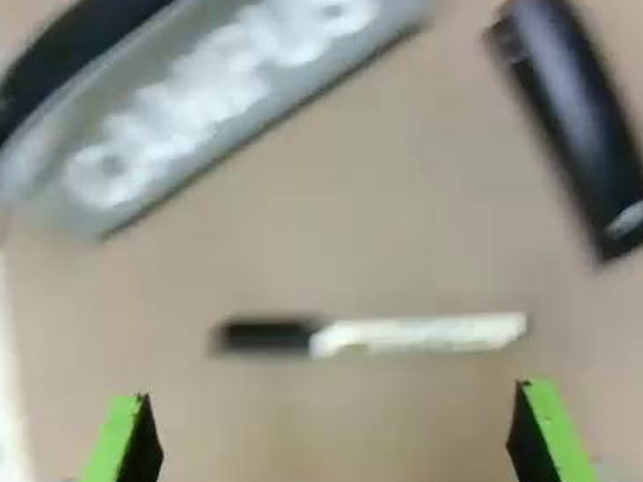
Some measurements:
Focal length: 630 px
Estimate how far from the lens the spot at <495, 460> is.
26.8 centimetres.
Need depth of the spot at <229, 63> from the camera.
27.0 centimetres.
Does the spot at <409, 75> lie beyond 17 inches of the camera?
No.
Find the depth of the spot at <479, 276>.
27.6 centimetres.
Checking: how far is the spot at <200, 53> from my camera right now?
26.5 centimetres.
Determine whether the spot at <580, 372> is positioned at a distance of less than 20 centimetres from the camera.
No.
